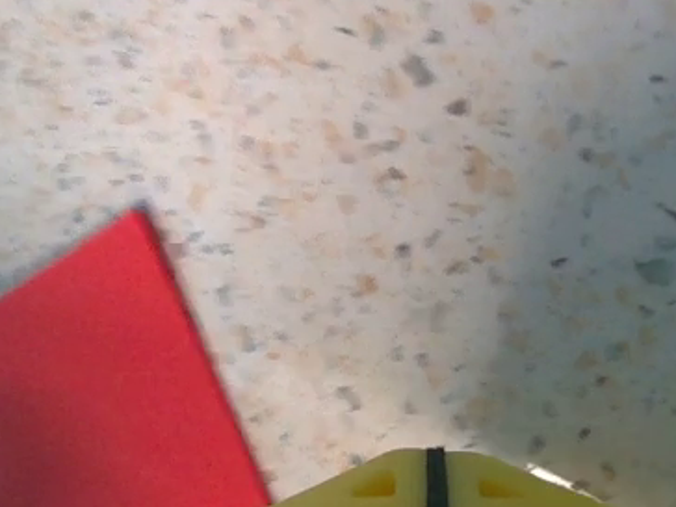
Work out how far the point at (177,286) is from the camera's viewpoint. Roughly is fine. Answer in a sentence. The depth of the point at (177,286) is 136 mm.
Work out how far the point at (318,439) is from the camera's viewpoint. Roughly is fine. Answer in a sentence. The depth of the point at (318,439) is 122 mm.
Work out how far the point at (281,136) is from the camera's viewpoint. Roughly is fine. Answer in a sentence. The depth of the point at (281,136) is 113 mm.
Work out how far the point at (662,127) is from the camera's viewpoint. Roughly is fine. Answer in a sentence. The depth of the point at (662,127) is 79 mm.
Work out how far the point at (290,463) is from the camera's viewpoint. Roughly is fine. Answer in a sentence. The depth of the point at (290,463) is 128 mm.
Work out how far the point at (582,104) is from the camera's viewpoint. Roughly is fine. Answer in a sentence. The depth of the point at (582,104) is 84 mm.
